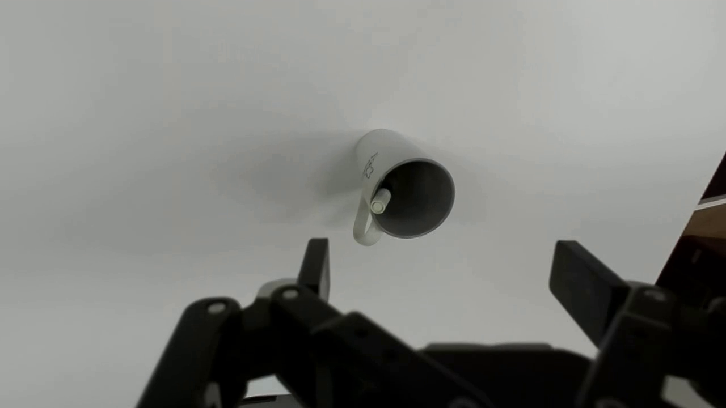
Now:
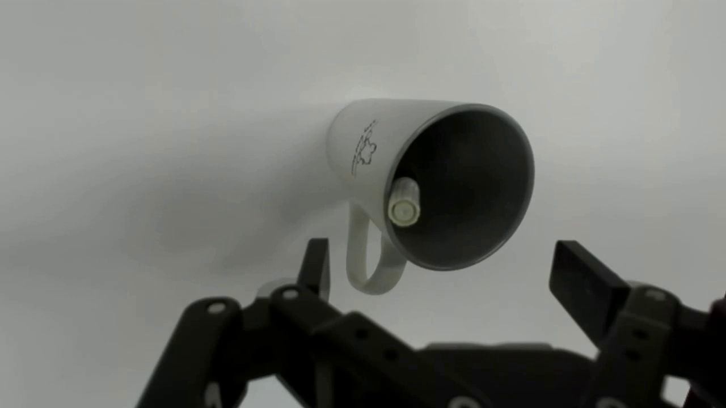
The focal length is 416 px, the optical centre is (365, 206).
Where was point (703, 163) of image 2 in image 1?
[632, 192]
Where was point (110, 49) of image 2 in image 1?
[242, 92]
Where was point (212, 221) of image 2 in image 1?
[281, 190]
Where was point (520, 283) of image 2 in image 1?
[476, 257]
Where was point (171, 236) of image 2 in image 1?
[258, 195]
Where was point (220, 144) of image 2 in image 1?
[292, 147]
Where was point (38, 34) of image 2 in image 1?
[208, 83]
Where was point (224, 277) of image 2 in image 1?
[283, 223]
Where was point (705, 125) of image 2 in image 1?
[635, 166]
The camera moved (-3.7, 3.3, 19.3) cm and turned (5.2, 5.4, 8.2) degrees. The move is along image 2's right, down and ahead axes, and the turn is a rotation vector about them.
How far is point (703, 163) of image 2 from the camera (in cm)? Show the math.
Same point in image 1: (632, 192)
Lens distortion: small
With the camera's turn undone = (632, 192) rotated by (-5.2, -5.4, -8.2) degrees = (577, 196)
Parallax in x = 577 - 703 = -126 px
Pixels from centre = 577 - 365 = 212 px
Depth = (focal length × move right - pixels from centre × move ahead) / parallax = (416 × (-3.7) - 212 × 19.3) / (-126) = (-1539.2 - 4091.6) / (-126) = -5630.8 / (-126) = 44.7 cm
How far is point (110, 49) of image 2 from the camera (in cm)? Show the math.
Same point in image 1: (242, 92)
Lens distortion: small
With the camera's turn undone = (242, 92) rotated by (-5.2, -5.4, -8.2) degrees = (188, 150)
Parallax in y = 150 - 49 = 101 px
Pixels from centre = 150 - 206 = -56 px
Depth = (focal length × move down - pixels from centre × move ahead) / parallax = (416 × 3.3 - (-56) × 19.3) / 101 = (1372.8 - (-1080.8)) / 101 = 2453.6 / 101 = 24.3 cm
